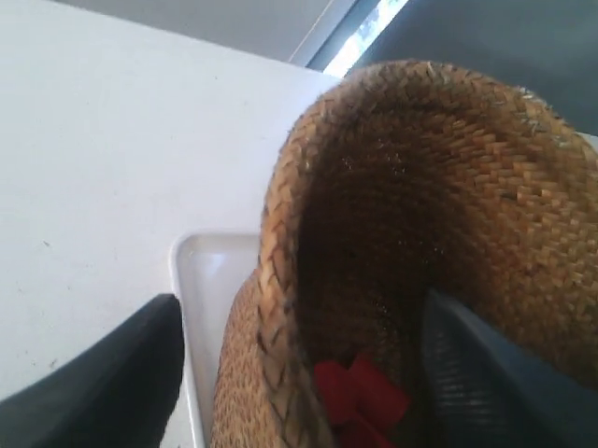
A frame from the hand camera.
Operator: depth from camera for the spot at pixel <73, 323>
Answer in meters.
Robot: 0.318 m
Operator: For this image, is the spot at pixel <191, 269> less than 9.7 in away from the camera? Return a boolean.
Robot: false
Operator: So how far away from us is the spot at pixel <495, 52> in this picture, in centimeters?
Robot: 92.1 cm
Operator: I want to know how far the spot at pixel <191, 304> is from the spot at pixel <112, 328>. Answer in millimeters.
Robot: 59 mm
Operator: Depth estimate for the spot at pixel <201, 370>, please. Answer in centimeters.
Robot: 34.0 cm
